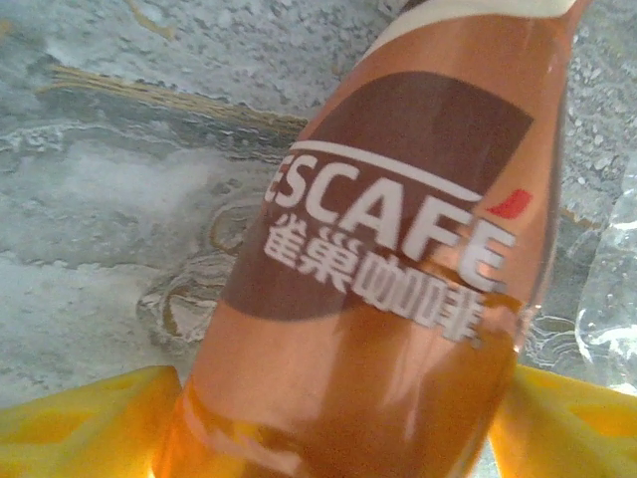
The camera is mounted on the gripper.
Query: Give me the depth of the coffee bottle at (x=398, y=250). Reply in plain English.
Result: Measured from the camera, the coffee bottle at (x=398, y=250) is 2.2 in away.
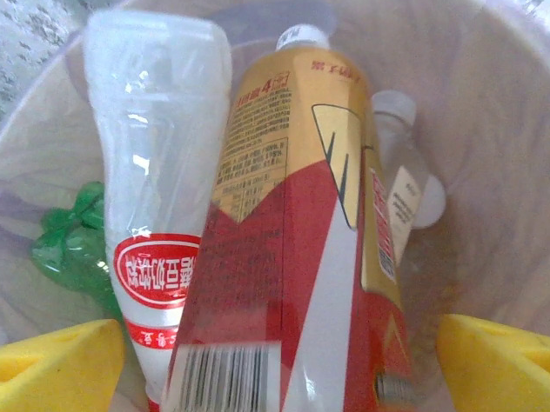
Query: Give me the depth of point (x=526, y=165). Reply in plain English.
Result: Measured from the camera, point (x=526, y=165) is 5.1 in away.
